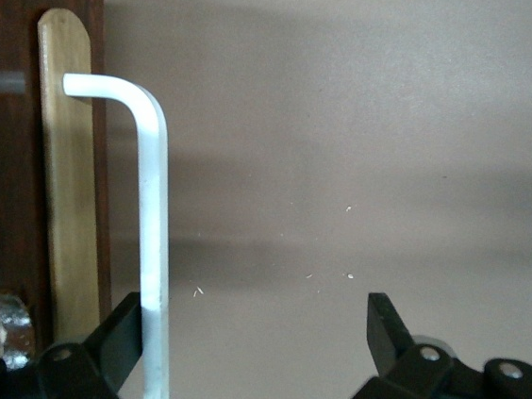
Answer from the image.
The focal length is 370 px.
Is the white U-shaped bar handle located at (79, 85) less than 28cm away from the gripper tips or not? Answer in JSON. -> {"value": true}
